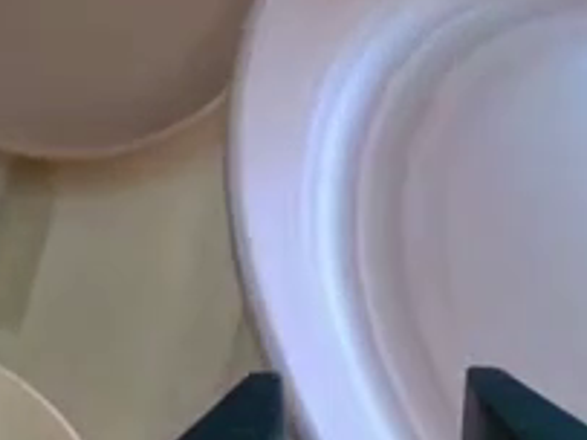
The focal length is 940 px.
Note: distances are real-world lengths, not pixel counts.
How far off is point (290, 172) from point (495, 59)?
5.9 centimetres

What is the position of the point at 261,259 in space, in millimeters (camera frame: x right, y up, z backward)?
(-5, -6, -141)

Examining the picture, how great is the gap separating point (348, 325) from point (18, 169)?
0.276m

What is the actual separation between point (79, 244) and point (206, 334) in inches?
2.55

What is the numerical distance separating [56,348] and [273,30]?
0.792 ft

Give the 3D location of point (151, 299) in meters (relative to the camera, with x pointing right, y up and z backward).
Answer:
(-0.057, -0.032, -0.374)

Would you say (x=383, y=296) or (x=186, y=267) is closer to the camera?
(x=383, y=296)

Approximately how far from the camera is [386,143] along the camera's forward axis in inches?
6.82

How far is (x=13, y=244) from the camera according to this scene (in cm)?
38.2

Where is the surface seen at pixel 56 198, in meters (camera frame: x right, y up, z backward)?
(-0.098, 0.009, -0.389)

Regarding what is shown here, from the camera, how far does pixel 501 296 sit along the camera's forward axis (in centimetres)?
16.5

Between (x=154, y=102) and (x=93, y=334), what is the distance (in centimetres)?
10.2

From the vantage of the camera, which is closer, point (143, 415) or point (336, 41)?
point (336, 41)

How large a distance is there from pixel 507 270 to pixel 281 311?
0.050 meters

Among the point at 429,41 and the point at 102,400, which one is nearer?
the point at 429,41

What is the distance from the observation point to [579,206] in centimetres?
17.9

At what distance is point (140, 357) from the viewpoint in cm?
36.7

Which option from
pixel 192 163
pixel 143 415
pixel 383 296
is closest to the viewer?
pixel 383 296

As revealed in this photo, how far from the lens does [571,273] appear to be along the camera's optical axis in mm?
171

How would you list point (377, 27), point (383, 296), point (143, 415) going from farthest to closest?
1. point (143, 415)
2. point (377, 27)
3. point (383, 296)

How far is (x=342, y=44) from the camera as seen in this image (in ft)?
0.569

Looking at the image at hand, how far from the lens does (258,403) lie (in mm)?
93

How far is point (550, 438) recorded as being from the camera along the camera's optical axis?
8.4cm
